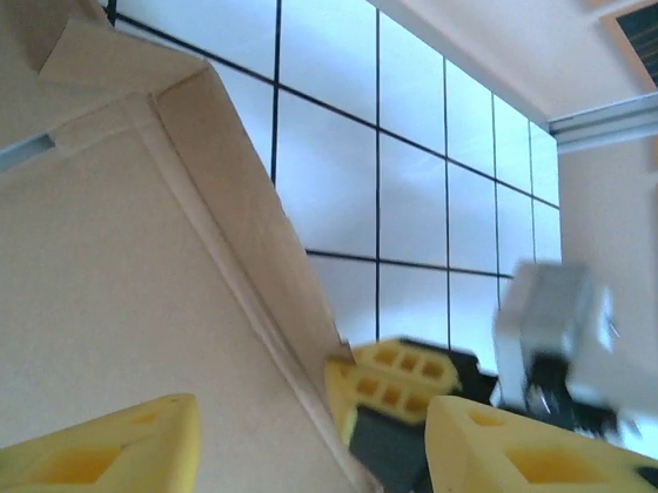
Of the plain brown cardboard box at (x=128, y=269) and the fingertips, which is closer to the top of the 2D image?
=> the plain brown cardboard box at (x=128, y=269)
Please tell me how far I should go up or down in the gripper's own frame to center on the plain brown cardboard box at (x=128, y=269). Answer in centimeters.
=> down by 3.0
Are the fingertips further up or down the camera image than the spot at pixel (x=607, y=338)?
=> down
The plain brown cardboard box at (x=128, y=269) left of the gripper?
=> yep
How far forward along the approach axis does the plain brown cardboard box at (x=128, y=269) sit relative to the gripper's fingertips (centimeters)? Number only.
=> 11.5
